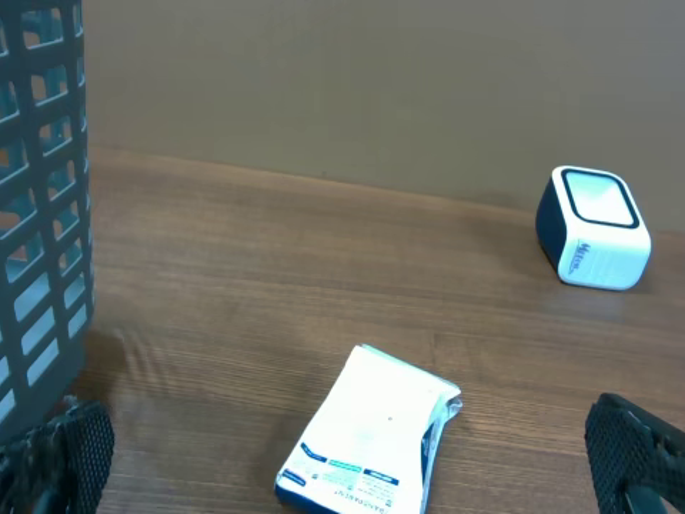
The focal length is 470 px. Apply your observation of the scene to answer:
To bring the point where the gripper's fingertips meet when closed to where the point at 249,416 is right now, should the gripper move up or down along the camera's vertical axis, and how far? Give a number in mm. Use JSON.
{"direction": "down", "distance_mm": 68}

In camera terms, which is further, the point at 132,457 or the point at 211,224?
the point at 211,224

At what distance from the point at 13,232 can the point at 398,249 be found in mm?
359

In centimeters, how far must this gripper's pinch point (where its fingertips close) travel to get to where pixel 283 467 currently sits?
17.4

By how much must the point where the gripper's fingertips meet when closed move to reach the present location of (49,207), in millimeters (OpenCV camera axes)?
(-141, -58, 128)

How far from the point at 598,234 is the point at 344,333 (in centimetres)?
27.5

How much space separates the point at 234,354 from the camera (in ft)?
1.116

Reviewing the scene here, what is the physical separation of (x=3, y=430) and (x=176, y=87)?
0.465m

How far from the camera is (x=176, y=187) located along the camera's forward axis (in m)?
0.554

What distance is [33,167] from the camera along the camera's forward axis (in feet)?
0.667

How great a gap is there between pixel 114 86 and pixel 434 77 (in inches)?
15.72

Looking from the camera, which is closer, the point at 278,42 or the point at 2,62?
the point at 2,62

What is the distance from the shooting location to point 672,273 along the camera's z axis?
520 millimetres

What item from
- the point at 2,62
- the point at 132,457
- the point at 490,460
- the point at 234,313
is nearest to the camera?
the point at 2,62

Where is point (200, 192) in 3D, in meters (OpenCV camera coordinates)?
(-0.169, -0.077, 0.555)

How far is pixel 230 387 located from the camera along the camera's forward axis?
0.315 metres

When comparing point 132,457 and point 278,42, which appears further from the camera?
point 278,42

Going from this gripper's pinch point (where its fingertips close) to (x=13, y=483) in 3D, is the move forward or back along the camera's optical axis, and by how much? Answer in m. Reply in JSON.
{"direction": "back", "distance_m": 0.027}

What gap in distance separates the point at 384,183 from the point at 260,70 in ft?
0.687

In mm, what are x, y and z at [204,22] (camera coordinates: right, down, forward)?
(-159, -272, 537)

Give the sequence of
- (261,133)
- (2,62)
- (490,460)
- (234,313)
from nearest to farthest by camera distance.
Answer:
1. (2,62)
2. (490,460)
3. (234,313)
4. (261,133)

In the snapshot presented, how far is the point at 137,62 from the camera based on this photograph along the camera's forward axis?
569mm

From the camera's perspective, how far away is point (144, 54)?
564 mm

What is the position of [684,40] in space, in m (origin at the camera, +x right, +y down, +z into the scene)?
(0.376, -0.238, 0.496)

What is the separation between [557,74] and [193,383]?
506mm

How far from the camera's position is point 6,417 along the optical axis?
0.740 feet

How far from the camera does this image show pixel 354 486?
0.789 ft
